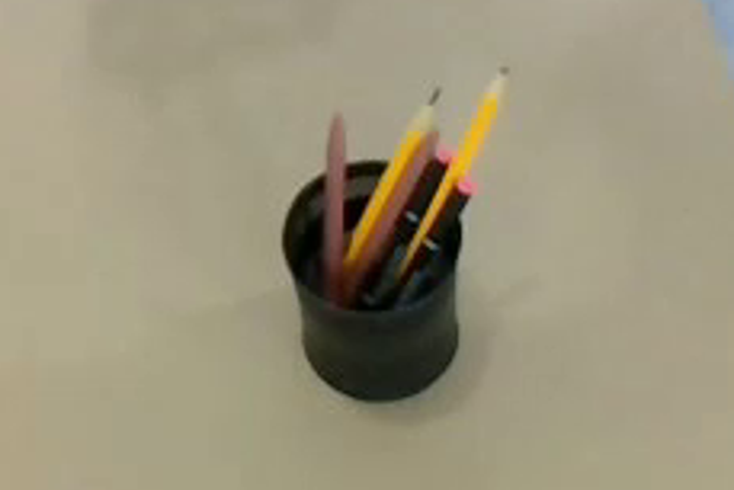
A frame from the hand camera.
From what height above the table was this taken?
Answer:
The camera is at 0.549 metres.
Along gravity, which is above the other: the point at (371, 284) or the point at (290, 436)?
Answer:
The point at (371, 284) is higher.
